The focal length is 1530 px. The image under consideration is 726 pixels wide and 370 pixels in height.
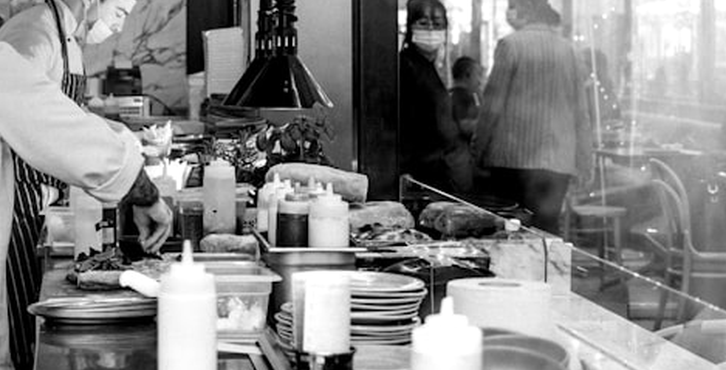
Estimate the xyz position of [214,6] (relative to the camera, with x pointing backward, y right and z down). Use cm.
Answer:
(-1093, -105, -126)

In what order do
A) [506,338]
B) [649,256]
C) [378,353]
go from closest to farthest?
[506,338], [378,353], [649,256]

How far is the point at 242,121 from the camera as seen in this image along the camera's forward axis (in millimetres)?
7409

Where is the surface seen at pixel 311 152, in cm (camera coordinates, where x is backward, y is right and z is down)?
(-594, -20, -13)

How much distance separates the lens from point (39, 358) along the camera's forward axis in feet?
9.63

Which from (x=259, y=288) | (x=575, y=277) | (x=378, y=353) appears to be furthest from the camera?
(x=575, y=277)

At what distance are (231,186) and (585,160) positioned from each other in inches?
185

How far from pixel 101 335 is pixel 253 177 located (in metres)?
2.62

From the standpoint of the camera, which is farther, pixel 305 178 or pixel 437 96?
pixel 437 96

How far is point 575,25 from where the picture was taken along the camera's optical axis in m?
20.7

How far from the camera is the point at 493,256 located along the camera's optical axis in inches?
165

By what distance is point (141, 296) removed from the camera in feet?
11.0

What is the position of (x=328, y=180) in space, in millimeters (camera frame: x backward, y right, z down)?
(-4987, -109, -16)

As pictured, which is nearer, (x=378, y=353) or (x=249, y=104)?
(x=378, y=353)

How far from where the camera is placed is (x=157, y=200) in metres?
4.16

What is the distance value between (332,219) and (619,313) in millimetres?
889

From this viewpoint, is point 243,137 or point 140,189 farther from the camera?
point 243,137

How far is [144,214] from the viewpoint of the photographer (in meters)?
4.18

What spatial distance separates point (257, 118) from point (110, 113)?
1.67 meters

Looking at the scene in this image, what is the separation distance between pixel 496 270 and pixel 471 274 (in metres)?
0.46

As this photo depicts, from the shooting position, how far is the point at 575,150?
8.85 metres

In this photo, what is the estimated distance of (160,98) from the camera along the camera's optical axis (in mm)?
11098

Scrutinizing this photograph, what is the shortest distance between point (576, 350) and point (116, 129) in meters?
2.29
